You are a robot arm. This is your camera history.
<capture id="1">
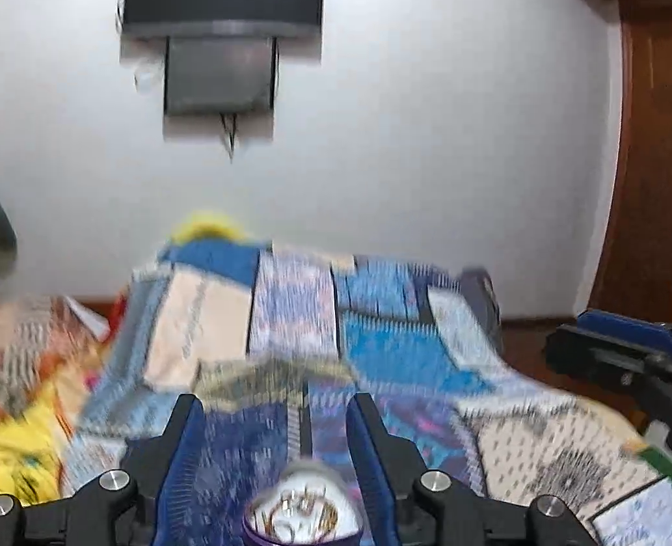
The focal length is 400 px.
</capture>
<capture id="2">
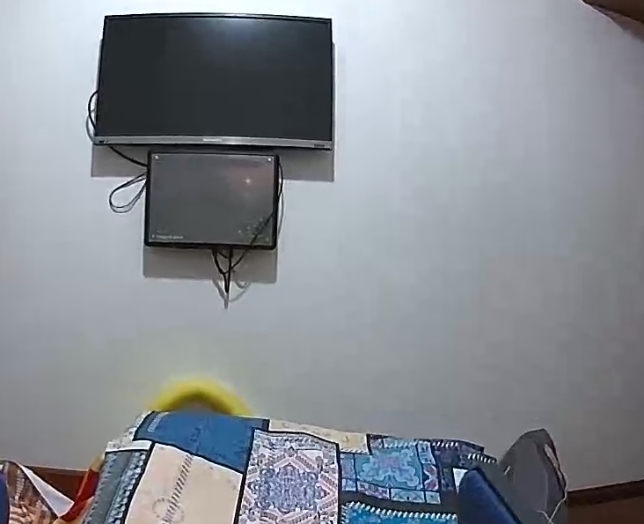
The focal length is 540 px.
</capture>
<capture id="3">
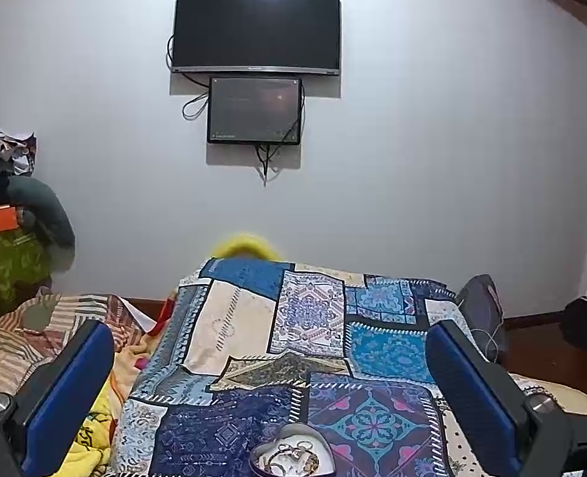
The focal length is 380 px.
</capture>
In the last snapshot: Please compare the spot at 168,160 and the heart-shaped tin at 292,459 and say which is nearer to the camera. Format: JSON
{"result": "heart-shaped tin at 292,459"}
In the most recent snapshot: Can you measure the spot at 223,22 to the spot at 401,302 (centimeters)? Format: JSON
{"result_cm": 130.0}
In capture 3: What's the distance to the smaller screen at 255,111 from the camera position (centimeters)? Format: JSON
{"result_cm": 148.3}
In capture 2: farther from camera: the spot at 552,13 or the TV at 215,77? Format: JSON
{"result": "spot at 552,13"}
